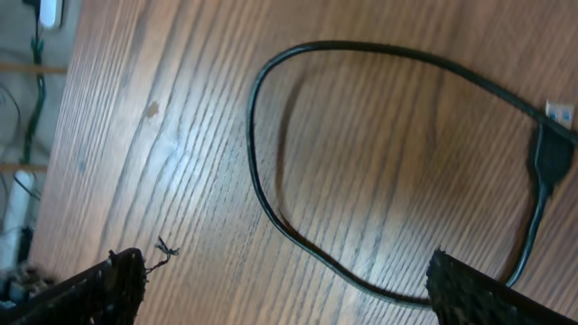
Operator: How much more distant from the viewpoint is the surface at (165,261) than the surface at (386,292)?
Robot: 40 mm
Operator: What's nearer the camera in this picture, the surface at (308,270) or the surface at (138,258)?
Robot: the surface at (138,258)
Operator: Looking at this photo, is the surface at (19,153) or the surface at (204,257) farther from where the picture was taken?
Robot: the surface at (19,153)
